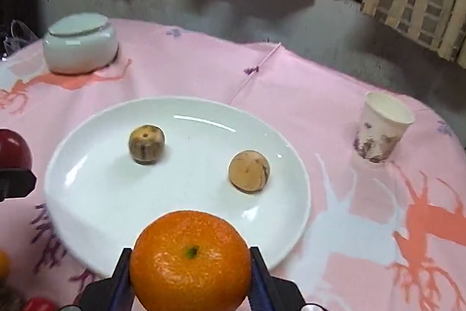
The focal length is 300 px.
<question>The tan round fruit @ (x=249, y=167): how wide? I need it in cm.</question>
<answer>4.0</answer>
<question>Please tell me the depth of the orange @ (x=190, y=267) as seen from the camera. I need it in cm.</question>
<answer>9.3</answer>
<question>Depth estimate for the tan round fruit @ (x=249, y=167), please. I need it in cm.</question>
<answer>28.1</answer>
